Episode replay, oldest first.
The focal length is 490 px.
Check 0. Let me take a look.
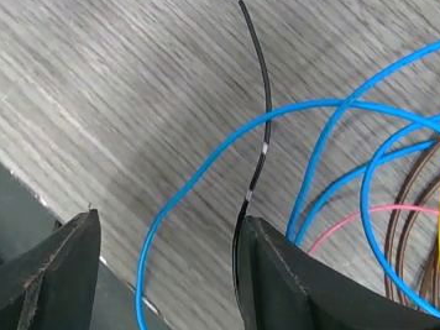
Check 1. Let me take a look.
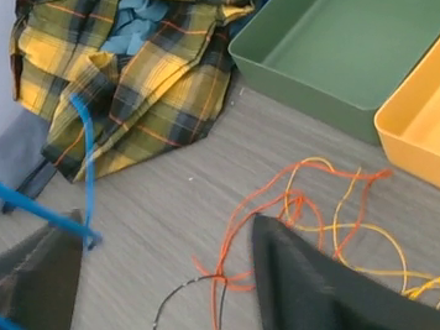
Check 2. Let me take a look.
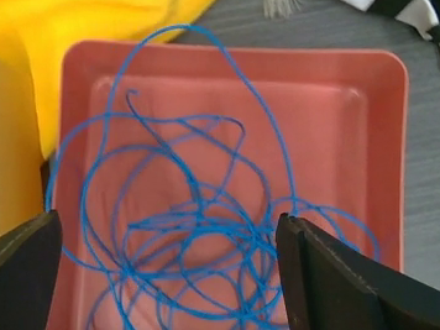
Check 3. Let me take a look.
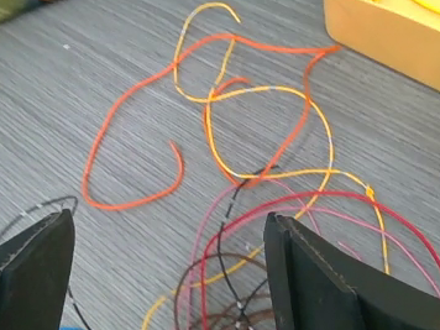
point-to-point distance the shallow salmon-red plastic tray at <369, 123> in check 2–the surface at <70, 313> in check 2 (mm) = 216
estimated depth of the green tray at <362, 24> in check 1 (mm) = 537
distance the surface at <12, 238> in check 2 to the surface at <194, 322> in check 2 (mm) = 201
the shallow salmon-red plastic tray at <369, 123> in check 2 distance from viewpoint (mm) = 306
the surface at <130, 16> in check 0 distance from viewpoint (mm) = 154
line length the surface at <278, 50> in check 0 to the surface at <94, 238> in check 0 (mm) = 80
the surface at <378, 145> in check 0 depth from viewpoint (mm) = 155
